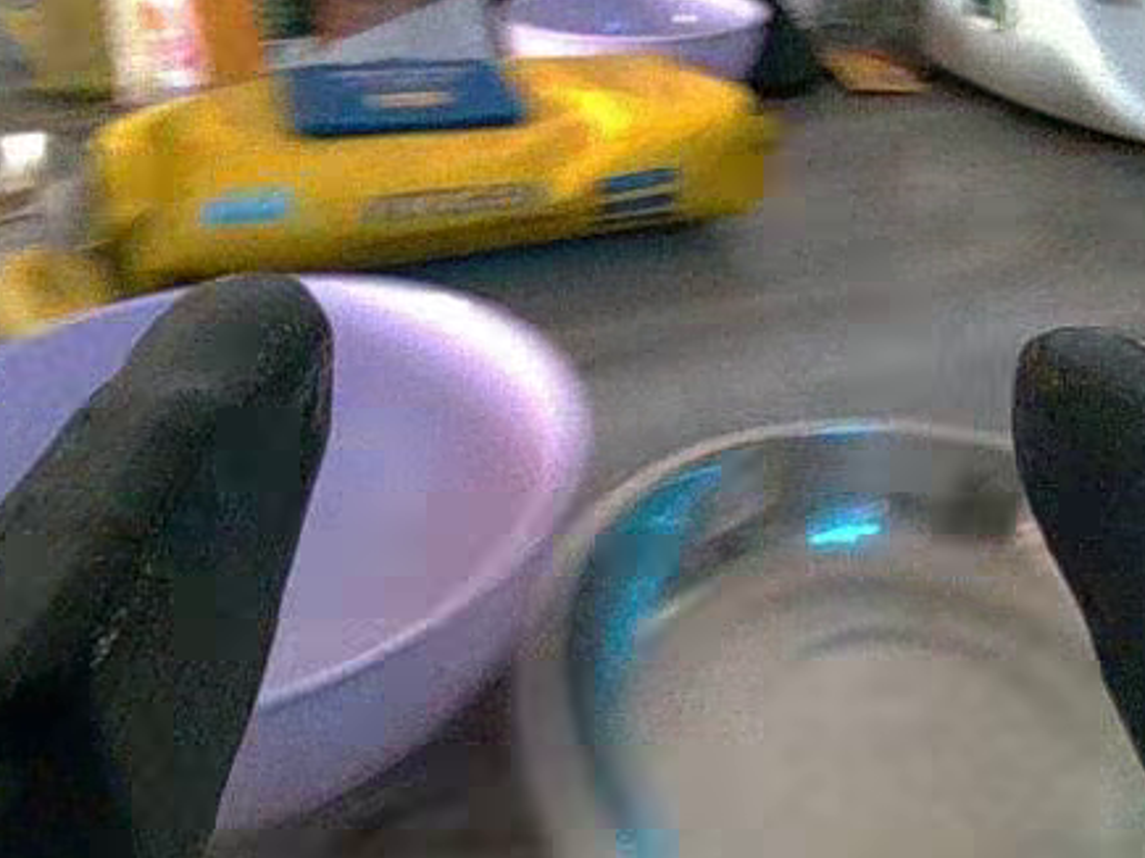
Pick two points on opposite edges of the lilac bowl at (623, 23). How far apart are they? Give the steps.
True size ≈ 14.3 cm
Edges: (501, 10), (763, 38)
Size in the image = √((763 - 501)² + (38 - 10)²) = 263 px
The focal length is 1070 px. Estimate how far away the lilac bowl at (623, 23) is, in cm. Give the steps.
Distance = focal length · true size / size in the image = 1070 · 14.3 / 263 = 58.2 cm
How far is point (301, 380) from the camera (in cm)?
9.1
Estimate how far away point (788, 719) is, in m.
0.211
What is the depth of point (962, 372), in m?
0.344
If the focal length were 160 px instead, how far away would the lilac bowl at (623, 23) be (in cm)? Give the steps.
Distance = focal length · true size / size in the image = 160 · 14.3 / 263 = 8.7 cm
